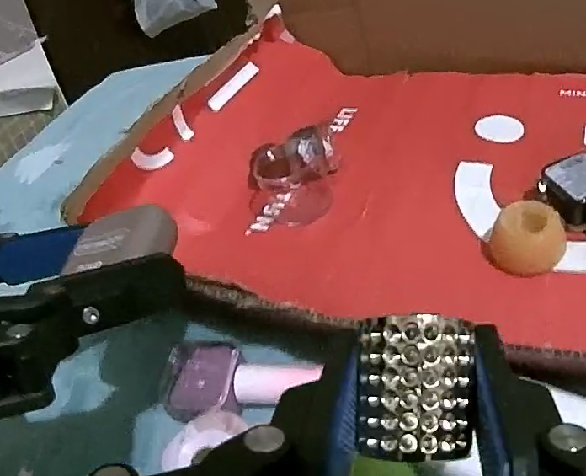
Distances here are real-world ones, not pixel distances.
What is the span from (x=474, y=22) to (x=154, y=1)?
104.7cm

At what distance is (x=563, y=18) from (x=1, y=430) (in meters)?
0.447

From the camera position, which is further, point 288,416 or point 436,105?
point 436,105

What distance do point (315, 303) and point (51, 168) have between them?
378 mm

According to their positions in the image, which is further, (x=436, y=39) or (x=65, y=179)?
(x=65, y=179)

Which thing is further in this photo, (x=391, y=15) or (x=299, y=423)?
(x=391, y=15)

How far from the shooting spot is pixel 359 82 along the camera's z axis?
412mm

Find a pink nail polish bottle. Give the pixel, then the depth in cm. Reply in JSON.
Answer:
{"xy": [224, 373], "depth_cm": 21.5}

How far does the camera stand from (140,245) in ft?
0.573

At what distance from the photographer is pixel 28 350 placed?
10.7cm

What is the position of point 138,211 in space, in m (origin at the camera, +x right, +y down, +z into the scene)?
(-0.059, -0.009, 0.190)

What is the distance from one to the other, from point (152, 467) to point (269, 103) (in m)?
0.272

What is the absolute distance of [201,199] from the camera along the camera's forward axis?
32.9cm

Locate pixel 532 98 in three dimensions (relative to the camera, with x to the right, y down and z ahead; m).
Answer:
(0.164, -0.097, 0.322)

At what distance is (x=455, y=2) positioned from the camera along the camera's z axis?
33.6 centimetres

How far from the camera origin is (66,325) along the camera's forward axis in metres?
0.135

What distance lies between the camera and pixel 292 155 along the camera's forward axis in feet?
1.025

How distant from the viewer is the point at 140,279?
0.158m
